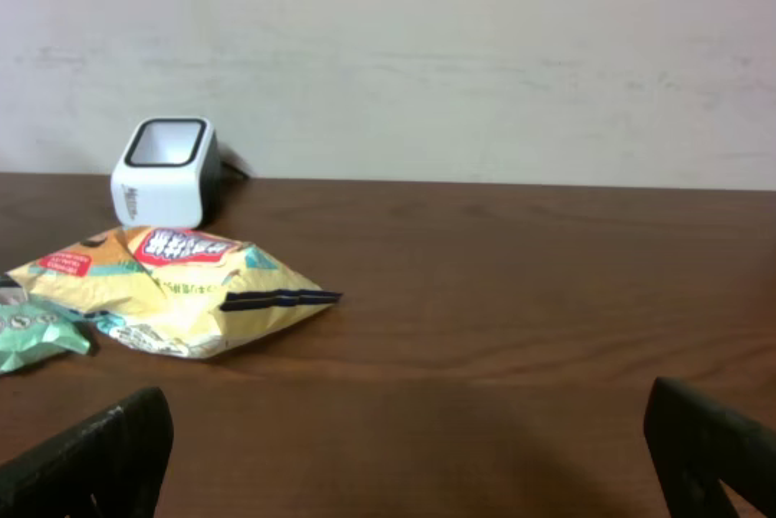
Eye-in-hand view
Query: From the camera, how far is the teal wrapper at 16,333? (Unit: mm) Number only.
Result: 311
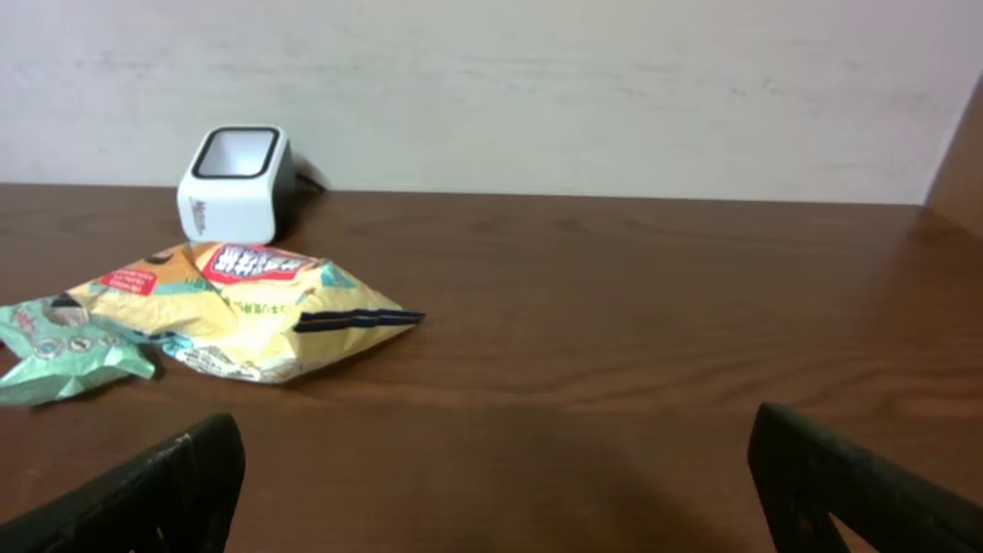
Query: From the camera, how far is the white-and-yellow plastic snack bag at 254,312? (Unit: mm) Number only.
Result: 327
